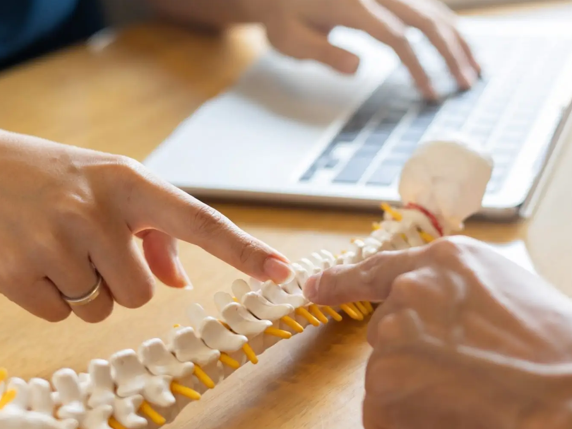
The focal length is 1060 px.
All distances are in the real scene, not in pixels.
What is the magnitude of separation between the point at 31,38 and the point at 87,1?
22 centimetres

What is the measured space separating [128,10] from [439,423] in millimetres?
1992

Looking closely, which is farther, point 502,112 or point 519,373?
point 502,112

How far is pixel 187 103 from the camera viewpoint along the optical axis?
1.10 m

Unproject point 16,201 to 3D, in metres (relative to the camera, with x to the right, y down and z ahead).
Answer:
(-0.17, -0.01, 0.69)

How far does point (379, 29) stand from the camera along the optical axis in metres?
1.07

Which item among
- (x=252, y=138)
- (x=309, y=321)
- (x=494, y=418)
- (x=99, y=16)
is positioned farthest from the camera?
(x=99, y=16)

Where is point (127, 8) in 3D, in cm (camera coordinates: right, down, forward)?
(-36, -46, 242)

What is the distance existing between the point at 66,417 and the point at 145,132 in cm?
49

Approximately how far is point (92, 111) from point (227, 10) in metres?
0.24

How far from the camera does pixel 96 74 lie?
3.90 ft

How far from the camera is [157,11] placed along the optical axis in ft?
4.45

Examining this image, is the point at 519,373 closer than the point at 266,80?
Yes

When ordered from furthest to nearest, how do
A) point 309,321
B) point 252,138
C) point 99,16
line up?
1. point 99,16
2. point 252,138
3. point 309,321

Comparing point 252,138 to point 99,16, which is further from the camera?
point 99,16

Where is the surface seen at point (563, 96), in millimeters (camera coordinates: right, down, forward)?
(265, -113, 1004)

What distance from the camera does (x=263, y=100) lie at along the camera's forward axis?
1071 millimetres

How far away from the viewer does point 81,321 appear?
75 cm

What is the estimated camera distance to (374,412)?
1.91 feet

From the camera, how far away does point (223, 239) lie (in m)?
0.66

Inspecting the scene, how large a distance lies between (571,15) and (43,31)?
24.6 inches

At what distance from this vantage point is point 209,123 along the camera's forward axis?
102 cm

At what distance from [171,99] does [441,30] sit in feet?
0.94
